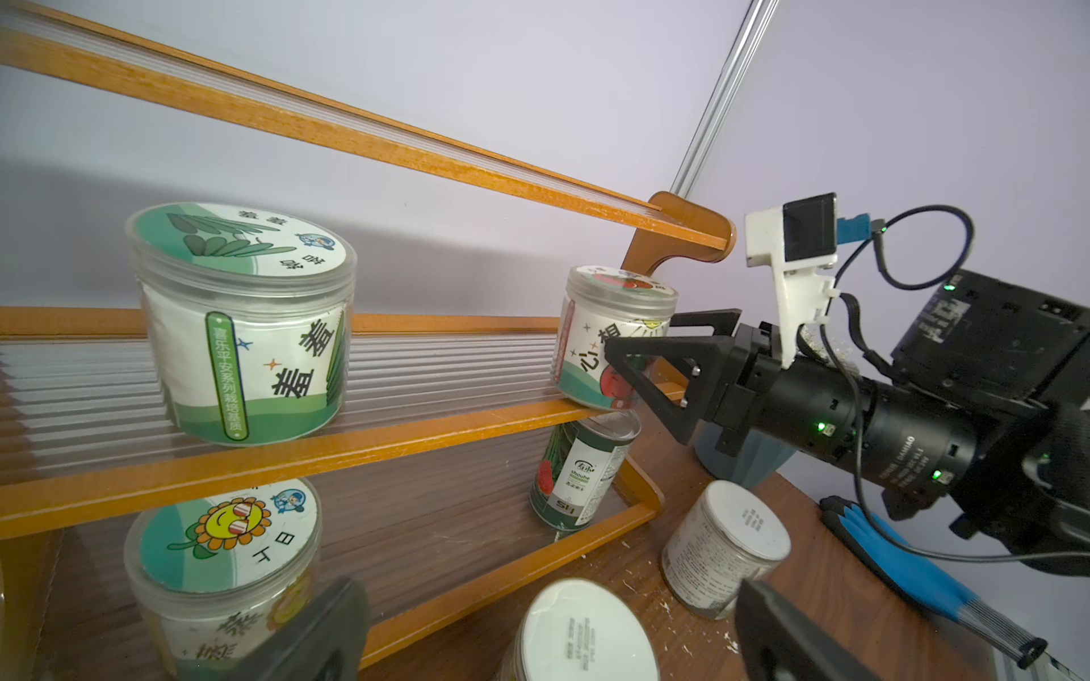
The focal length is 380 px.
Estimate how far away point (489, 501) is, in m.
0.395
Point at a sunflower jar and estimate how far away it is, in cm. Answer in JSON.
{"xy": [223, 555], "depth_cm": 19.4}
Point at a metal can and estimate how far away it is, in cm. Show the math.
Pixel: (579, 471)
Edges: (547, 448), (612, 483)
Size in the image = sqrt((612 - 547)^2 + (483 - 448)^2) = 74 px
Real size: about 6.7 cm
Depth = focal length * real size / size in the image = 380 * 6.7 / 74 = 34.4 cm
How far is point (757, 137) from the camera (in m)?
0.648
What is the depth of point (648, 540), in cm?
43.2
